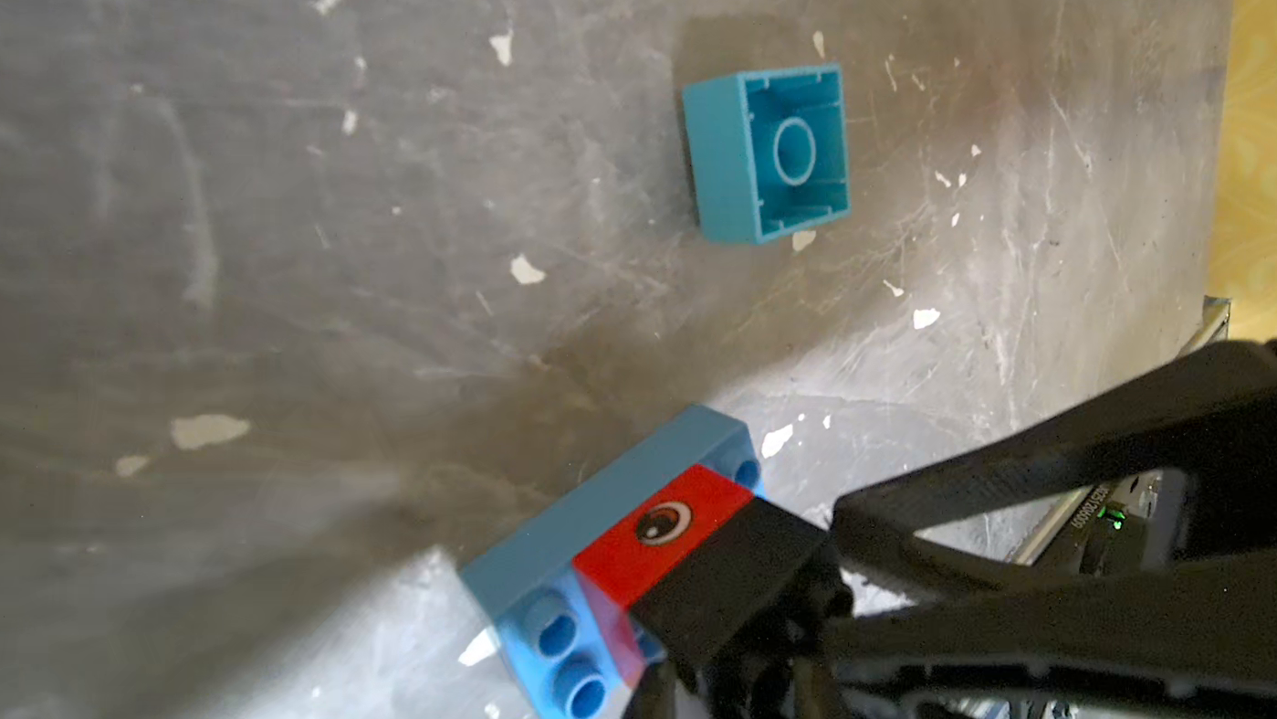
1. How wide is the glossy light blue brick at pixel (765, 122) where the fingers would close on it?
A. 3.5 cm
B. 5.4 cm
A. 3.5 cm
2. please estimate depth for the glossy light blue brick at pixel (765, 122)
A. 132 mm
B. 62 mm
A. 132 mm
